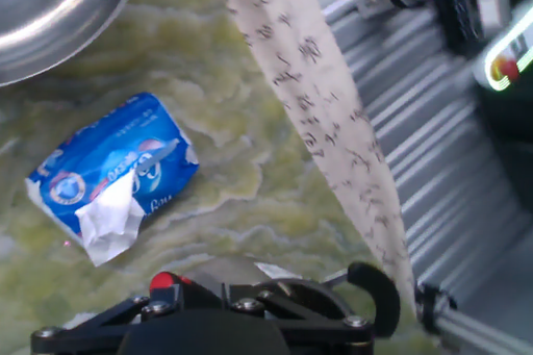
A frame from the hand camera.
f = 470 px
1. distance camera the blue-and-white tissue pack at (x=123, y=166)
Looks like 441 mm.
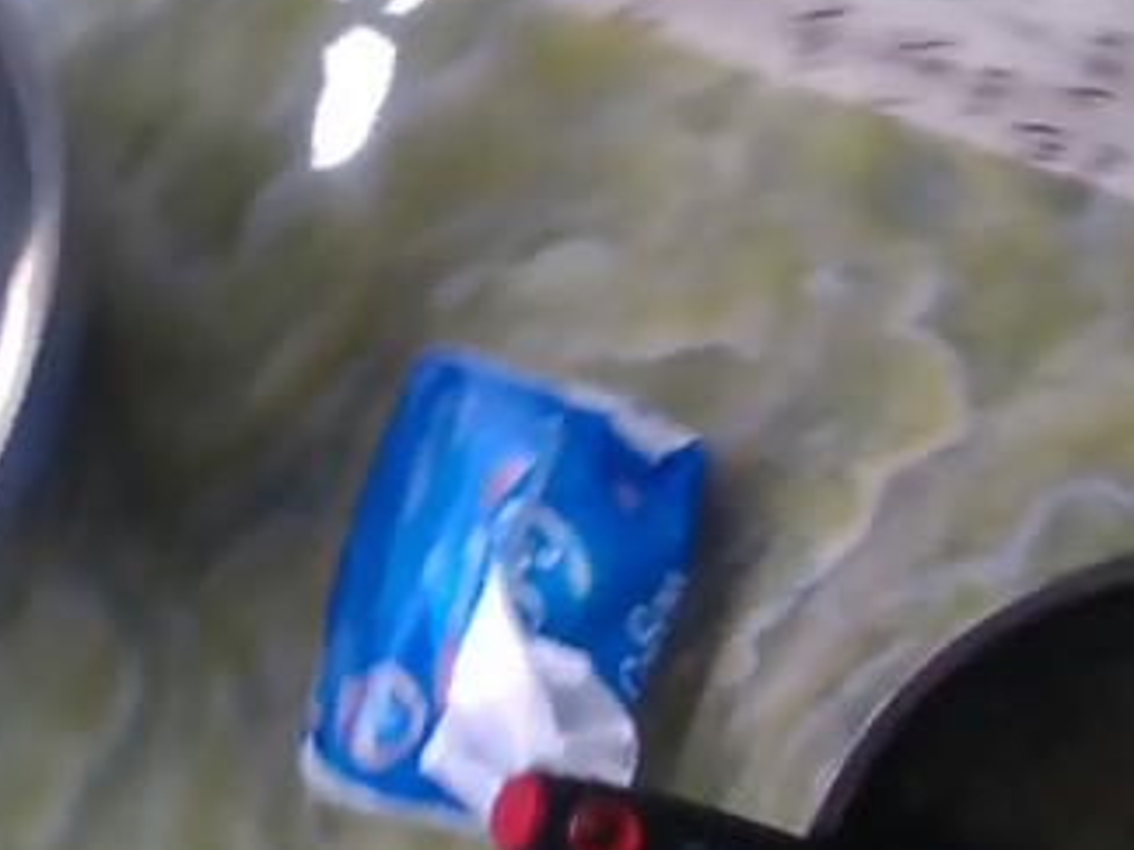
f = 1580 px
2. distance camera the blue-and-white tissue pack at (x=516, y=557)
Looks like 496 mm.
